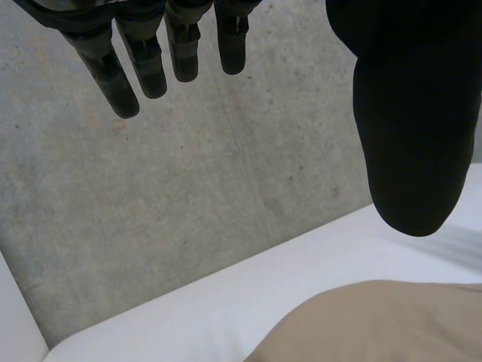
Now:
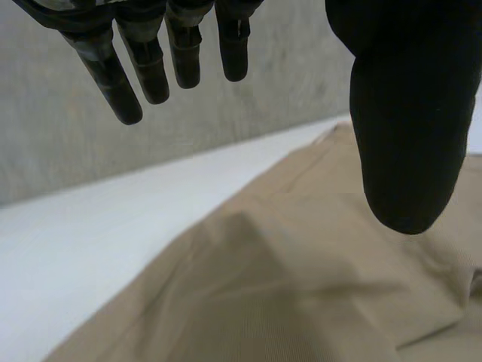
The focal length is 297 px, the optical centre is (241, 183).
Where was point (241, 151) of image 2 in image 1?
[277, 255]
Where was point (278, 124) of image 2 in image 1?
[304, 225]
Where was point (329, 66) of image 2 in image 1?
[339, 171]
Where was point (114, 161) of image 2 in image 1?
[168, 277]
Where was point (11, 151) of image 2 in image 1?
[85, 281]
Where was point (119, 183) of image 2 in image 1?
[176, 299]
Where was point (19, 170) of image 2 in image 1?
[90, 297]
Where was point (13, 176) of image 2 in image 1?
[85, 303]
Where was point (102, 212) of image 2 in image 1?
[169, 330]
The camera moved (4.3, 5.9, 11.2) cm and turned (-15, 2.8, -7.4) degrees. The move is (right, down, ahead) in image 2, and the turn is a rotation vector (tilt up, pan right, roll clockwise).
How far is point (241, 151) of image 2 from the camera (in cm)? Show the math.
Same point in image 1: (277, 255)
Lens distortion: small
Corrected for the turn = (277, 255) rotated by (15, -2.8, 7.4) degrees = (257, 179)
Shift in y = 179 - 151 = 28 px
Pixels from centre = 179 - 183 = -4 px
Depth = (focal length * move down - pixels from centre * move ahead) / shift = (297 * 5.9 - (-4) * 11.2) / 28 = (1752.3 - (-44.8)) / 28 = 1797.1 / 28 = 64.2 cm
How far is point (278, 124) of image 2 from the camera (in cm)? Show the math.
Same point in image 1: (304, 225)
Lens distortion: small
Corrected for the turn = (304, 225) rotated by (15, -2.8, 7.4) degrees = (288, 154)
Shift in y = 154 - 124 = 30 px
Pixels from centre = 154 - 183 = -29 px
Depth = (focal length * move down - pixels from centre * move ahead) / shift = (297 * 5.9 - (-29) * 11.2) / 30 = (1752.3 - (-324.8)) / 30 = 2077.1 / 30 = 69.2 cm
